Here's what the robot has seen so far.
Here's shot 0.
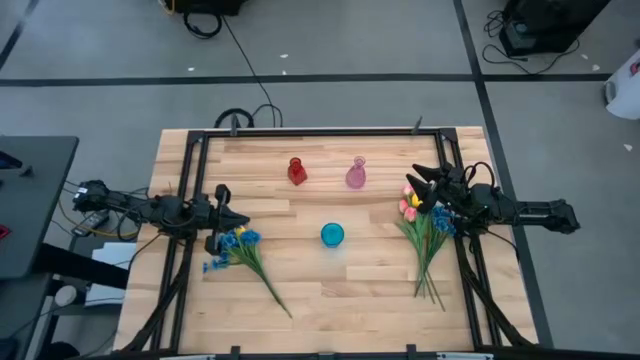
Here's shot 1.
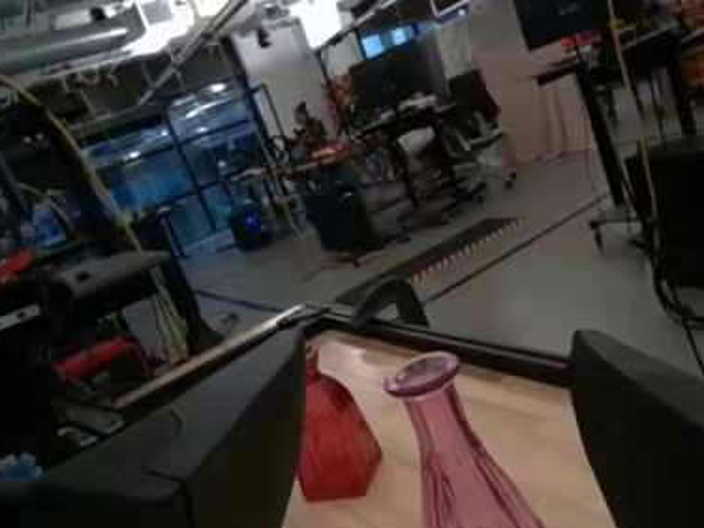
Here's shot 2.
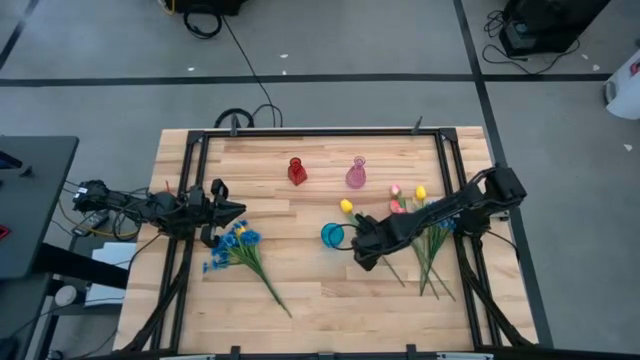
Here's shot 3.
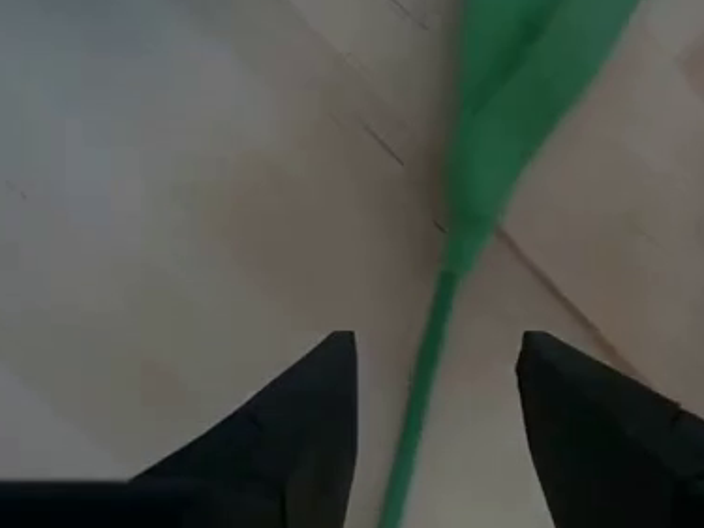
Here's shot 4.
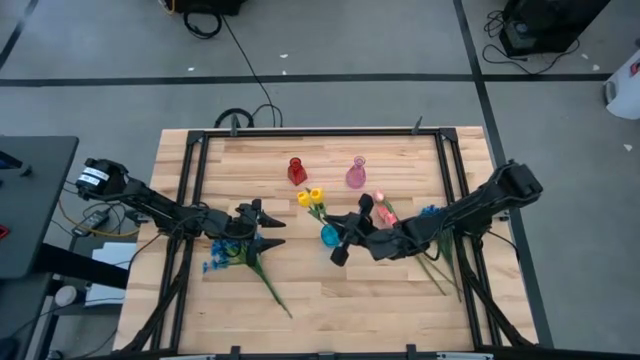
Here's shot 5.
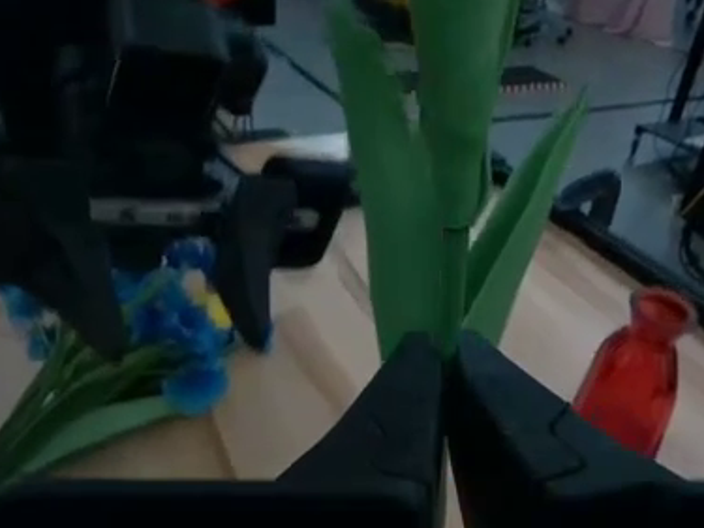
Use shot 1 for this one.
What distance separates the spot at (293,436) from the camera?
The depth of the spot at (293,436) is 9.6cm.
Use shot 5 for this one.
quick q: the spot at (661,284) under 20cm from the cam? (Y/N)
N
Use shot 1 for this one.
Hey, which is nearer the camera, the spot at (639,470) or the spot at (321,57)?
Between the spot at (639,470) and the spot at (321,57), the one that comes first in depth is the spot at (639,470).
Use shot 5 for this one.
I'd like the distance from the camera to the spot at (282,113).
The spot at (282,113) lies at roughly 310.2cm from the camera.
